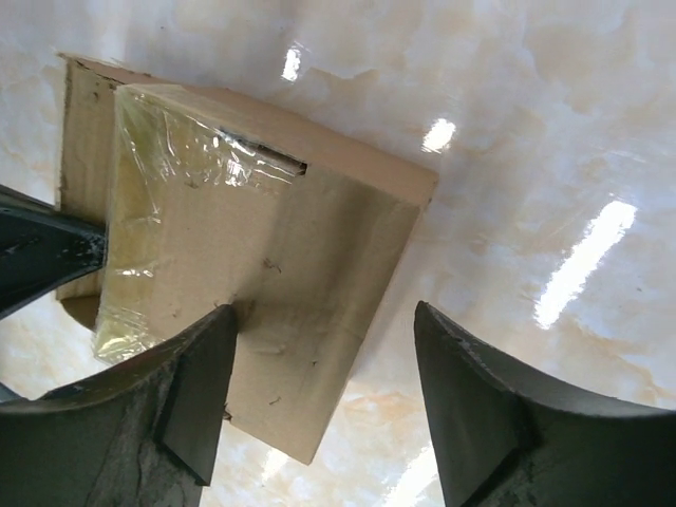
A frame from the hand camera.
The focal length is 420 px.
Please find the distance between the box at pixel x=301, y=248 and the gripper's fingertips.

About 3cm.

